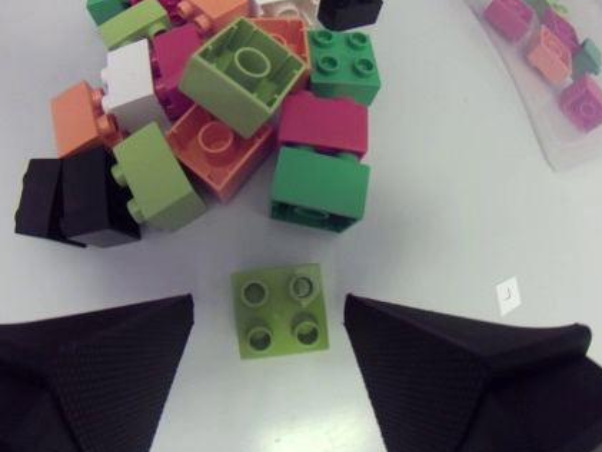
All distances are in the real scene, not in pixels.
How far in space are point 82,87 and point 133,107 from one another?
2.7cm

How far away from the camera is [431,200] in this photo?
143 millimetres

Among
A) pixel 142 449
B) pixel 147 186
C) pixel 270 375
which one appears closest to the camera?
pixel 142 449

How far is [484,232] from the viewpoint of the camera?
0.144 meters

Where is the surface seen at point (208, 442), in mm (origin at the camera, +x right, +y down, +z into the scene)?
(-38, 95, 115)

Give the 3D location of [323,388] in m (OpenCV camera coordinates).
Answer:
(0.011, 0.068, 0.124)

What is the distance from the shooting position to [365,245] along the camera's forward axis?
0.136 meters

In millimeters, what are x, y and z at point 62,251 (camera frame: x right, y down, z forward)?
(-110, 12, 121)

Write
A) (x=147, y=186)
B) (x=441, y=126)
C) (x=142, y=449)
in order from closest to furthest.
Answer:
(x=142, y=449) < (x=147, y=186) < (x=441, y=126)

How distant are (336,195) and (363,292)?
4.9 cm

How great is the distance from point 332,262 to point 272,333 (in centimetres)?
4.2

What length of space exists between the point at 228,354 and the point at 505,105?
20.3cm

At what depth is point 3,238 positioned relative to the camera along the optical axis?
0.384 ft

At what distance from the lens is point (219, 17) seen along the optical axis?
11.6 cm

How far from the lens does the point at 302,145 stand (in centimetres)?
10.9

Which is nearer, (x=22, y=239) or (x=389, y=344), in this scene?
(x=389, y=344)

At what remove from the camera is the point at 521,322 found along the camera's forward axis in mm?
139

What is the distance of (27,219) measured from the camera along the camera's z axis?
9.2cm

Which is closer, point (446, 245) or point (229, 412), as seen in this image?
point (229, 412)

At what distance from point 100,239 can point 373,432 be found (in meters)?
0.142

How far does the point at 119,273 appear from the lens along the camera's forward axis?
0.123 metres

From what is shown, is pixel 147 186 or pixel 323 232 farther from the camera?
pixel 323 232

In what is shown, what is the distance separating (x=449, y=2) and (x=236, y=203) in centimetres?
20.6
